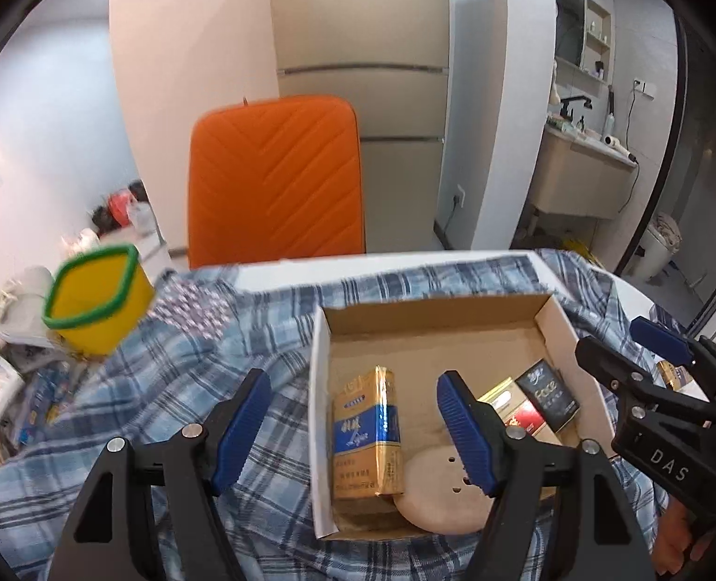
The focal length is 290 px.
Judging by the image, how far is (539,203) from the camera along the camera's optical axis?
3.745ft

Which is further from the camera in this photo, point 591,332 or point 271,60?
point 271,60

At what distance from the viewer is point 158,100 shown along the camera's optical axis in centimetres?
90.0

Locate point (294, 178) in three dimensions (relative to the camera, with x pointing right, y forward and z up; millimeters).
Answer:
(-111, 468, 198)

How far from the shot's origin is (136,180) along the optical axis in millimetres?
2082

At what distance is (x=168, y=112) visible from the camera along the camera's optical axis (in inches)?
38.11

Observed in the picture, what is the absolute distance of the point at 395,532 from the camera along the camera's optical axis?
13.0 cm

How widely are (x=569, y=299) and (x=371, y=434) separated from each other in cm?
31.2

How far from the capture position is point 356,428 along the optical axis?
0.570 feet

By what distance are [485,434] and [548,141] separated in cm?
135.9

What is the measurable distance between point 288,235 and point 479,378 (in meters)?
0.427

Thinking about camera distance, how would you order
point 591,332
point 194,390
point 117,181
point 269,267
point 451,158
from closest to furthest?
point 194,390 → point 591,332 → point 269,267 → point 451,158 → point 117,181

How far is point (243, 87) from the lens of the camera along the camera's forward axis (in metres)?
0.984

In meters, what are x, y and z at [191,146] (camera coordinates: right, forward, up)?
(-0.331, 0.452, 0.294)

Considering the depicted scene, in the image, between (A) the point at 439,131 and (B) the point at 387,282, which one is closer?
(B) the point at 387,282

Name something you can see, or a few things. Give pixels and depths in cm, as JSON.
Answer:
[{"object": "open cardboard box", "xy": [439, 308], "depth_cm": 25.2}, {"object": "red-and-gold pack", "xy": [515, 406], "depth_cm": 18.9}, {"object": "black Face tissue pack", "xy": [545, 395], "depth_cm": 19.4}, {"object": "orange chair", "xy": [275, 183], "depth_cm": 47.8}, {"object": "blue plaid shirt", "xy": [165, 374], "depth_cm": 19.6}, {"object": "gold-and-blue pack", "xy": [366, 434], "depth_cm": 16.2}]

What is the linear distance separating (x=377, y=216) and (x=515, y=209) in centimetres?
66.3

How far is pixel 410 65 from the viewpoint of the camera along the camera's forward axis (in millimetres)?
643
